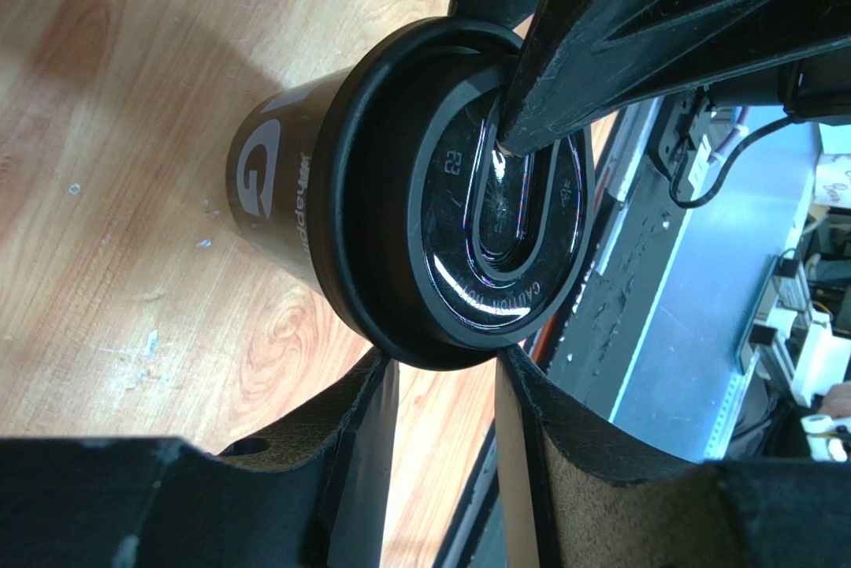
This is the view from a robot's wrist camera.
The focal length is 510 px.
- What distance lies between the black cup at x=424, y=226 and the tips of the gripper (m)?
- Something like 0.055 m.
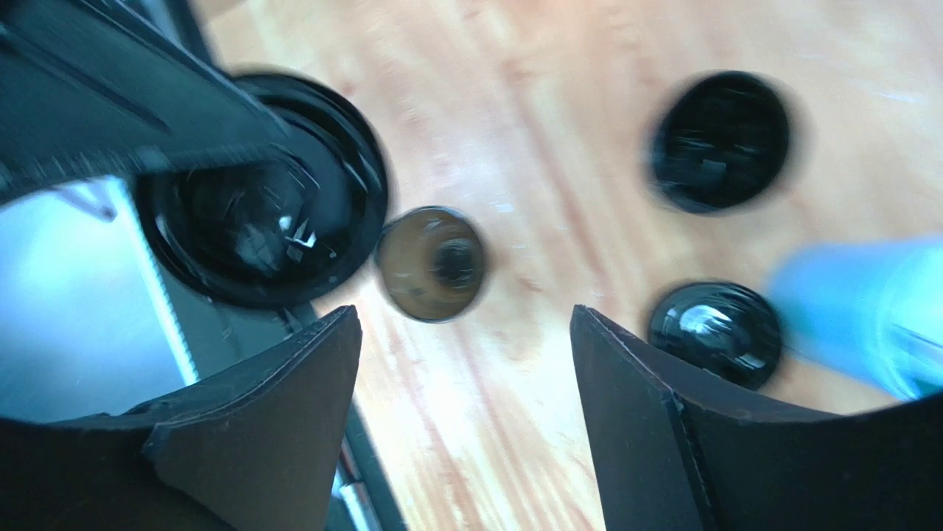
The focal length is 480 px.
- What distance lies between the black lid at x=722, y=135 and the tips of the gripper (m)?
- Something like 0.304 m.
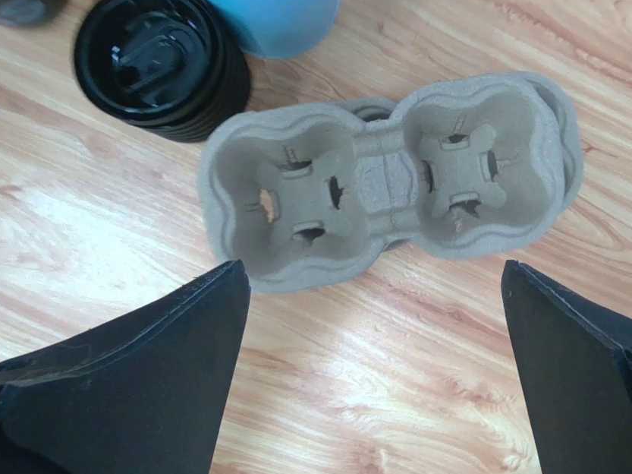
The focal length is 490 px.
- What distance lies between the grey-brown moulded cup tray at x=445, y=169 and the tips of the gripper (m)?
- Something like 0.195 m.
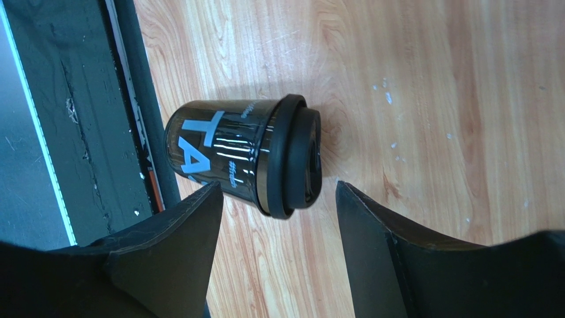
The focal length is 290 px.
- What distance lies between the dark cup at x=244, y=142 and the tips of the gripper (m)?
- Something like 0.045 m.
